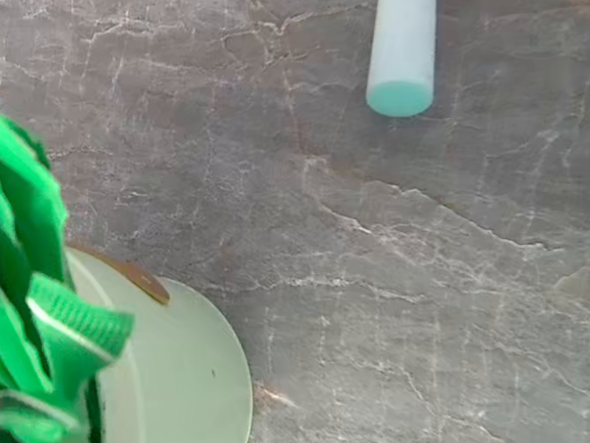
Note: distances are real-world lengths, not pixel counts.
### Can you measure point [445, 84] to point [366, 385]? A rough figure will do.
0.13 m

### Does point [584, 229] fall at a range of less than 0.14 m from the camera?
no

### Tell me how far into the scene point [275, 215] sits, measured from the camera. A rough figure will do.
0.29 m

